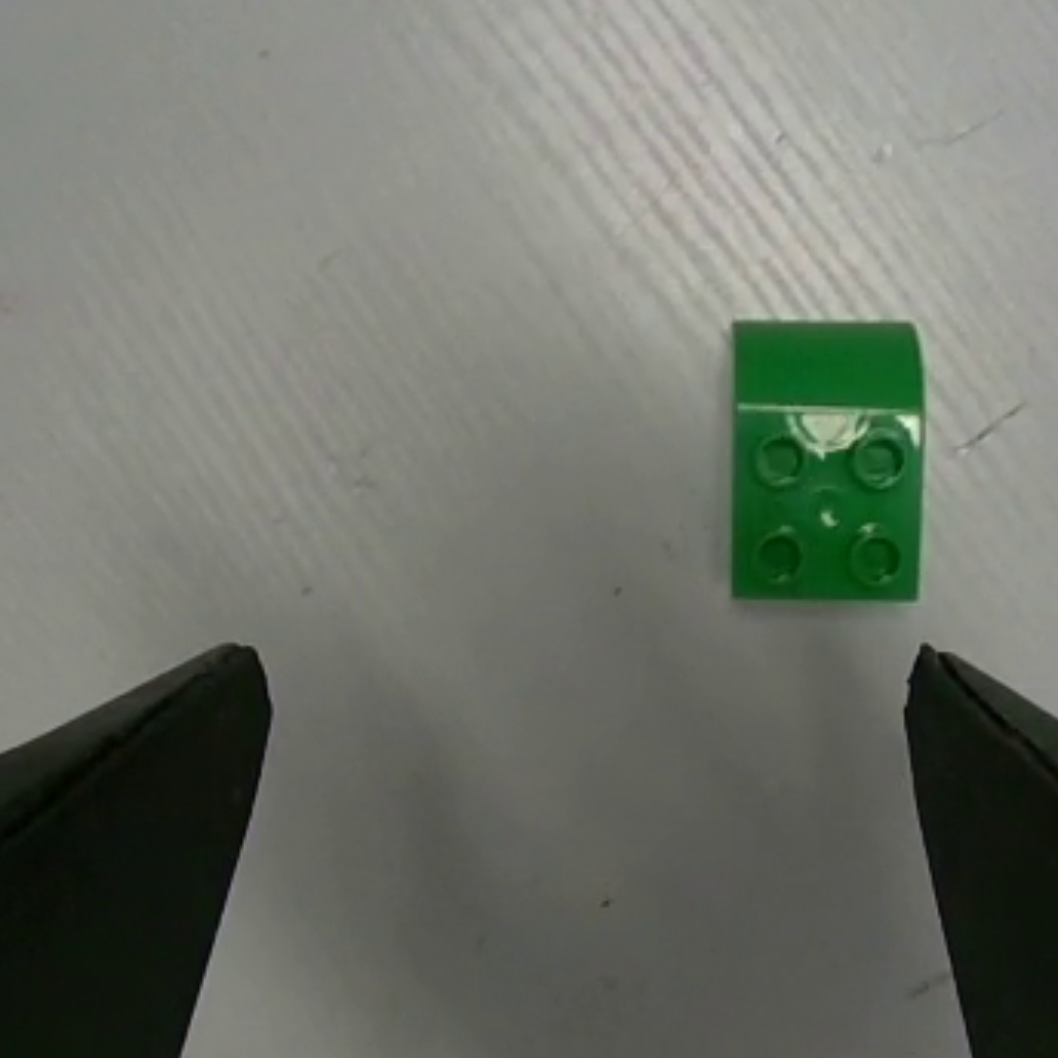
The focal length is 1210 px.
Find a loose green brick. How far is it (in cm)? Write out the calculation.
Pixel: (825, 459)
Edges: (826, 601), (831, 325)
Apparent size = √((831 − 826)² + (601 − 325)²) = 276 px
Actual size ≈ 4.7 cm
Distance = focal length × actual size / apparent size = 1210 × 4.7 / 276 = 20.6 cm
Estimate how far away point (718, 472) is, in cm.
22.0
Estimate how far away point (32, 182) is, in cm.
22.0
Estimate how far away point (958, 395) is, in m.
0.216
